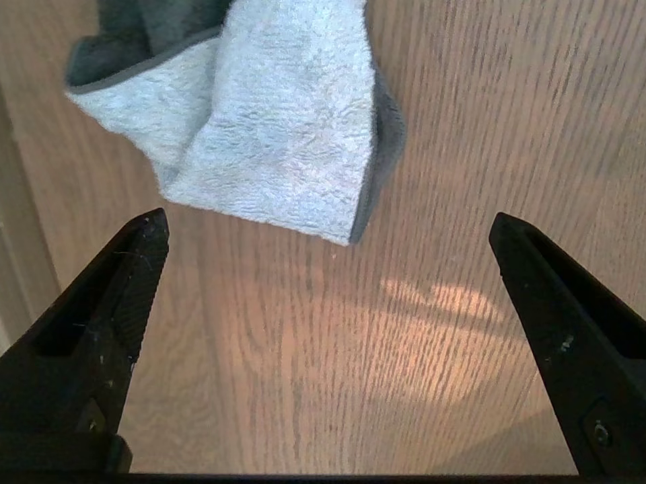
What is the distance between the camera and pixel column 515, row 180? 26.3 cm
Where in the image do you see the cloth, and how far from the camera (in centimeters)? Don't guess: give "n/a" if it isn't shown. column 266, row 127, 22.8 cm
